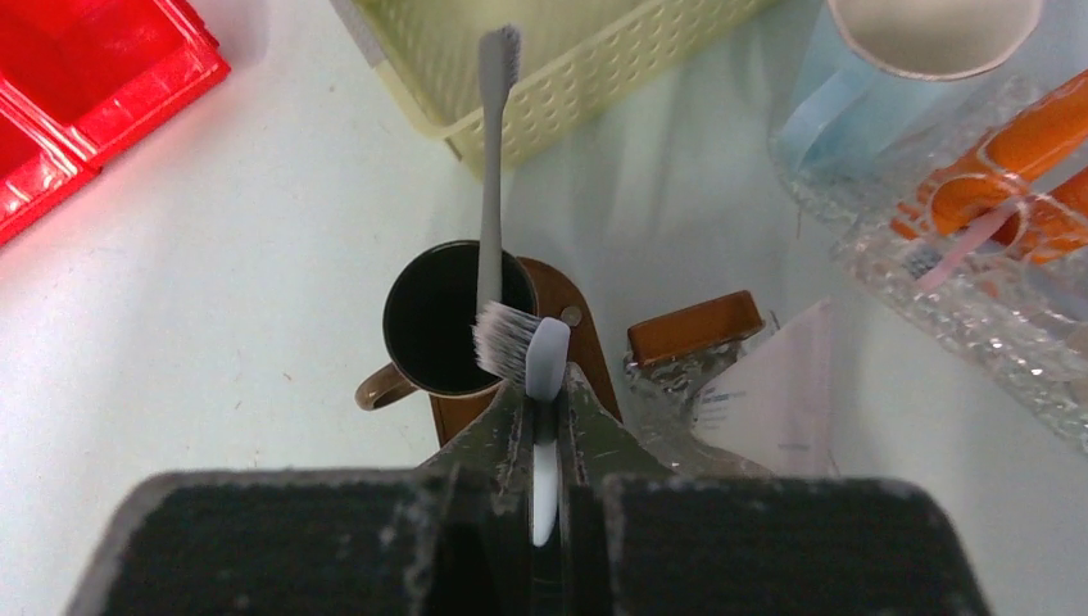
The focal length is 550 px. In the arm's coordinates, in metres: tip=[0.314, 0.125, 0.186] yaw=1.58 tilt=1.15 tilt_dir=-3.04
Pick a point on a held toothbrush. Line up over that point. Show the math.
Held toothbrush: at (548, 349)
Spot straight below the gripper: (546, 374)
Error right in the picture ≈ 0.007 m
Error up in the picture ≈ 0.000 m
Picture right, in the arm's axes = (cos(yaw), sin(yaw)) = (cos(1.58), sin(1.58)) = (-0.009, 1.000)
Picture up, in the arm's axes = (-sin(yaw), cos(yaw)) = (-1.000, -0.009)
Move = error right · picture right + error up · picture up = 0.007 · (-0.009, 1.000) + 0.000 · (-1.000, -0.009) = (0.000, 0.007) m
Target = tip + move = (0.314, 0.125) + (0.000, 0.007) = (0.314, 0.132) m
Distance to move = √(0.000² + 0.007²) = 0.007 m
Lined up already (within 0.02 m)? 0.007 < 0.02, so yes
